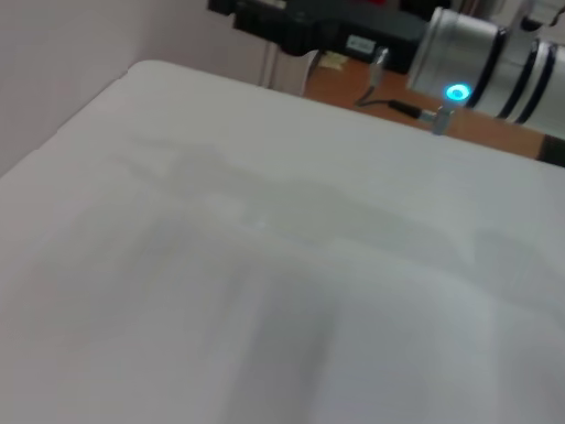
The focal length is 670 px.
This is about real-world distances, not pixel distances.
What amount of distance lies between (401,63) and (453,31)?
30 millimetres

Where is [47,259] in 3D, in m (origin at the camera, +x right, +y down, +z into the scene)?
(-0.172, 0.035, 0.488)

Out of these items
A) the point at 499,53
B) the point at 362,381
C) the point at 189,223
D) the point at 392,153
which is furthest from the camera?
the point at 392,153

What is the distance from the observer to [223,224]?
1.846 ft

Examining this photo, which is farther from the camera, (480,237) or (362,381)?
(480,237)

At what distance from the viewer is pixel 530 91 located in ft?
1.20

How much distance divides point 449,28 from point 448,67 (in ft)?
0.07

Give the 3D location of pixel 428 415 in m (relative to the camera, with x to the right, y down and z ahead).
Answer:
(0.093, 0.130, 0.437)

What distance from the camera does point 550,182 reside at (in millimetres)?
730

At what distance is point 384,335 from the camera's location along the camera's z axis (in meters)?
0.49

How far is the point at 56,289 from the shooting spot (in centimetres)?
46.6

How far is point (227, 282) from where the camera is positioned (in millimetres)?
504

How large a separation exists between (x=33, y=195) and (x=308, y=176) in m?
0.25

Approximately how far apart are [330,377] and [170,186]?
0.24 meters

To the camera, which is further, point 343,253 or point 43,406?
point 343,253

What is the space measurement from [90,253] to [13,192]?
100 millimetres

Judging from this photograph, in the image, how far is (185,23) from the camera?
0.89 meters

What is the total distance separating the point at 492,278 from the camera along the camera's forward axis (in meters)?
0.57

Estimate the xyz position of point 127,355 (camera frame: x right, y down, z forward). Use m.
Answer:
(-0.100, 0.092, 0.430)

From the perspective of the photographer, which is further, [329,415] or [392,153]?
[392,153]

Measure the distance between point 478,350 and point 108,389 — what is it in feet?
0.86

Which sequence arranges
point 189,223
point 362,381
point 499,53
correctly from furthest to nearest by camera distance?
point 189,223, point 362,381, point 499,53

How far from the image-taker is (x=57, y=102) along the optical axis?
0.61 m
